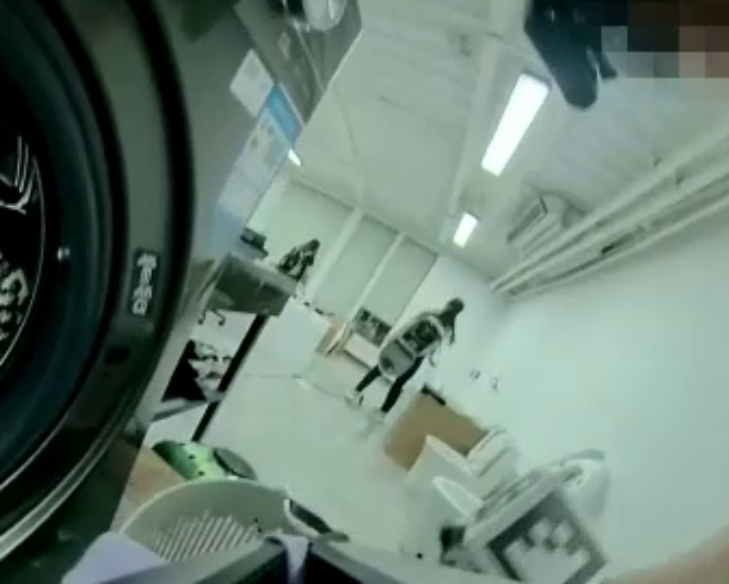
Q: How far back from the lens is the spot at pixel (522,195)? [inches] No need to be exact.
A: 127 in
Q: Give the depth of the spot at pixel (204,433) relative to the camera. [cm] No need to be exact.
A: 110 cm
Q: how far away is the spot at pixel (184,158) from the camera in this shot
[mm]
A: 192 mm
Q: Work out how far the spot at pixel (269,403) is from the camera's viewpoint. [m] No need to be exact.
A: 2.02 m
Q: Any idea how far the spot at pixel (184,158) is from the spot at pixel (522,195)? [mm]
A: 3565 mm
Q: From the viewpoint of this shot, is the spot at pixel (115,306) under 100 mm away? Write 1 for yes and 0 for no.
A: 0
